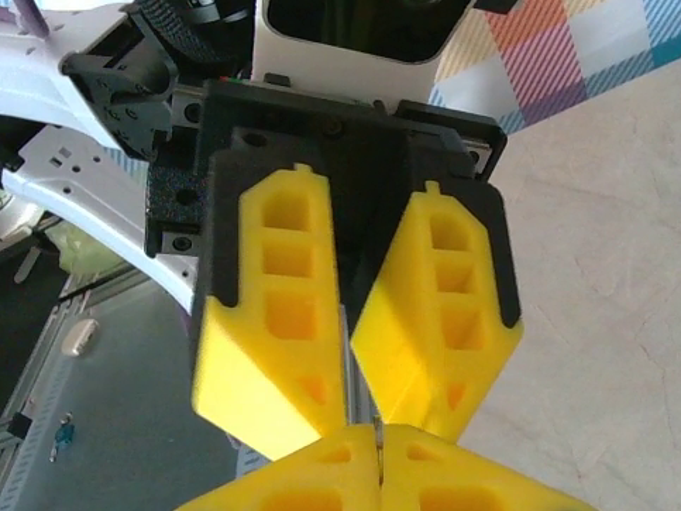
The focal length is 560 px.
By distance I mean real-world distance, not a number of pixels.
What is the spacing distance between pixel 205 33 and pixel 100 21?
0.413 ft

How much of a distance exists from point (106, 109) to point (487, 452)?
363 mm

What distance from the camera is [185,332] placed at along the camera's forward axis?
759 mm

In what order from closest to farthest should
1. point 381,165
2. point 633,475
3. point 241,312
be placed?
point 241,312 → point 381,165 → point 633,475

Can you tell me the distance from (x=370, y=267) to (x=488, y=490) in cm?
9.5

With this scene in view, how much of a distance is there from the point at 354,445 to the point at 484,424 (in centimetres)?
40.3

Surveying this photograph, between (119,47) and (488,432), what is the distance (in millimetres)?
376

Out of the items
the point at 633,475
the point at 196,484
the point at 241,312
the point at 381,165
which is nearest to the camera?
the point at 241,312

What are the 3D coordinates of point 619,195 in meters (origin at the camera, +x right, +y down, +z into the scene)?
(0.277, -0.059, 0.531)

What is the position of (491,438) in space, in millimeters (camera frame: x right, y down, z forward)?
(122, 147, 441)

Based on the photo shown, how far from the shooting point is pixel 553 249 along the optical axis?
20.95 inches

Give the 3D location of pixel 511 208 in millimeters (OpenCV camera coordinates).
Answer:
(187, -52, 597)

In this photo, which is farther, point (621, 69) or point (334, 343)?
point (621, 69)

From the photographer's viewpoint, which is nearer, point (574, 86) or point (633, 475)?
point (633, 475)

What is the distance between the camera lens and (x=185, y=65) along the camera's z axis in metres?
0.235

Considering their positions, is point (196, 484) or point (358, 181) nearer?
point (358, 181)

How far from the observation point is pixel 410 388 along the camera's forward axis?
0.122 metres

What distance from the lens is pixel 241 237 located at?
112 millimetres

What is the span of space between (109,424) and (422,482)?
2.401 feet

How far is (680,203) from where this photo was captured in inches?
19.26

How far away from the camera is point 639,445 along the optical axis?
0.380 meters

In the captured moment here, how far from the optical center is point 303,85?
162mm

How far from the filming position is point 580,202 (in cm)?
55.3
